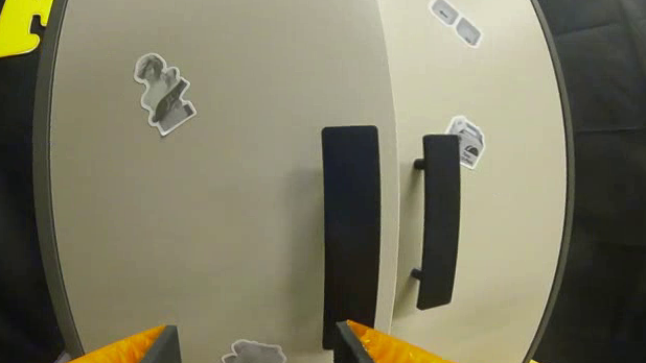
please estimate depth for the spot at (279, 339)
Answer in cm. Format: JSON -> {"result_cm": 19.4}
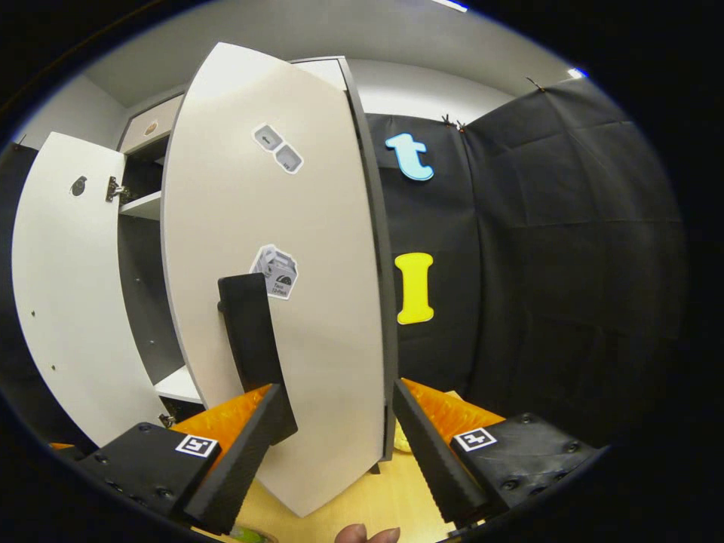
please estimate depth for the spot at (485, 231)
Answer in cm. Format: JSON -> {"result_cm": 100.5}
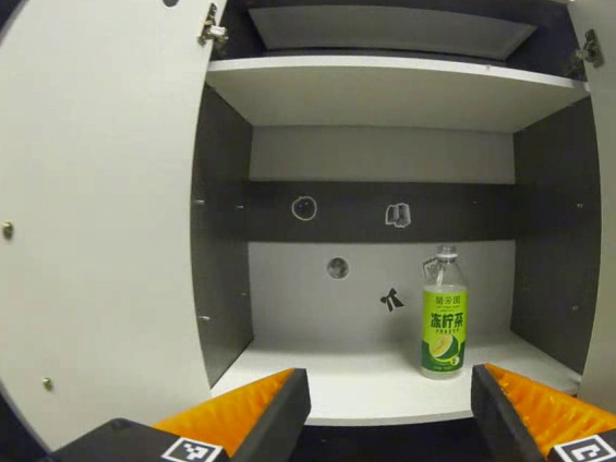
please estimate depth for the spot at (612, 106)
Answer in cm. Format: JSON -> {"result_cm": 26.1}
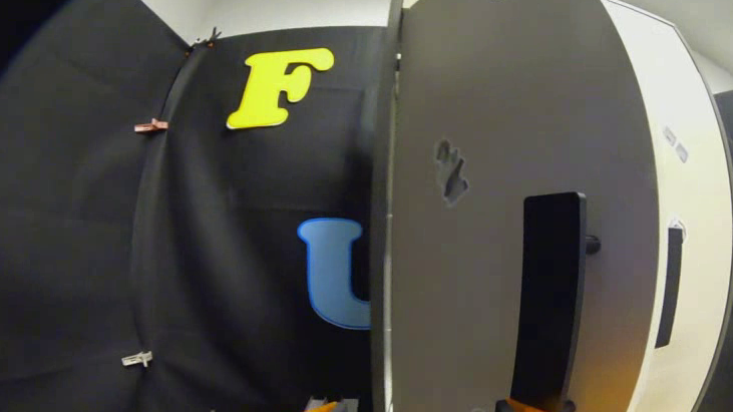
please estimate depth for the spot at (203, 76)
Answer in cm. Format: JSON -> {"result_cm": 84.0}
